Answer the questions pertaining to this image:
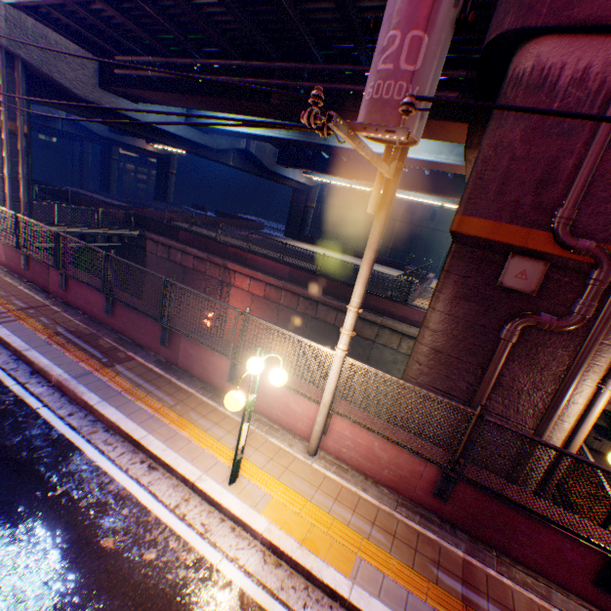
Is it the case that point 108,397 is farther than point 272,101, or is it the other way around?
point 272,101

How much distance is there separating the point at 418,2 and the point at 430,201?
30.2 meters

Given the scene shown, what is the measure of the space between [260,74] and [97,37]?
809 cm

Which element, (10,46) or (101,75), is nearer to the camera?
(10,46)

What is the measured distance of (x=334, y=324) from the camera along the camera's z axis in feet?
57.1

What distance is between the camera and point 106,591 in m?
3.69

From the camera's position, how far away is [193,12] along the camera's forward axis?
9.78 m

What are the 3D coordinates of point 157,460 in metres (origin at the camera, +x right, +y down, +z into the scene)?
(-2.59, 2.71, 5.43)

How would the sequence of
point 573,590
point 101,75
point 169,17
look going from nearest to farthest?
point 573,590 → point 169,17 → point 101,75

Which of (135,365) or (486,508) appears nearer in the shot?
(486,508)

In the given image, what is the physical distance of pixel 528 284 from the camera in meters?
5.44

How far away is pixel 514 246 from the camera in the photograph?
5551 mm

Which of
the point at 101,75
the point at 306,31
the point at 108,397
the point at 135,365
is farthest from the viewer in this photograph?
the point at 101,75

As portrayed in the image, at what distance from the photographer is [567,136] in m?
5.00

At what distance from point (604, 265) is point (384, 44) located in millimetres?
4610

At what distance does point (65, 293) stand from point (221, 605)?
32.1 feet

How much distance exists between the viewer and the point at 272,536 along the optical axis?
454 centimetres

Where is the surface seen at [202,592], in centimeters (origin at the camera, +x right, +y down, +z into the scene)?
(-129, 361, 389)

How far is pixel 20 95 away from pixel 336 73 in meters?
13.8

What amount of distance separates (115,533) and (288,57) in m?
13.9

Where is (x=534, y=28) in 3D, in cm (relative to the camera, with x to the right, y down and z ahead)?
(357, -431, 491)

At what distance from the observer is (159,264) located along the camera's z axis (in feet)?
75.9

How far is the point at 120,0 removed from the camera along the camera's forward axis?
32.7 feet
